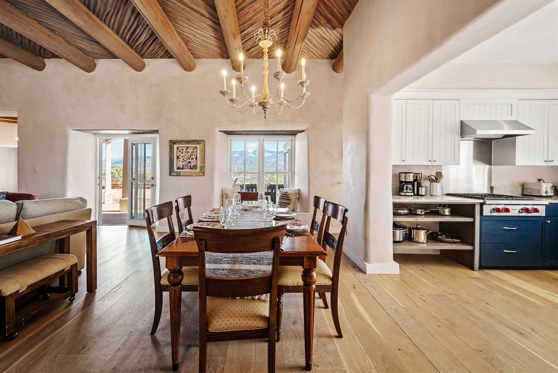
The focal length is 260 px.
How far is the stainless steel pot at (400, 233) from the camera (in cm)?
326.8
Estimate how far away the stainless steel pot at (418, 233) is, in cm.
329.3
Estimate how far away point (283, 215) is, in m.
2.381
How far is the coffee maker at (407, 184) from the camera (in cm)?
354.5
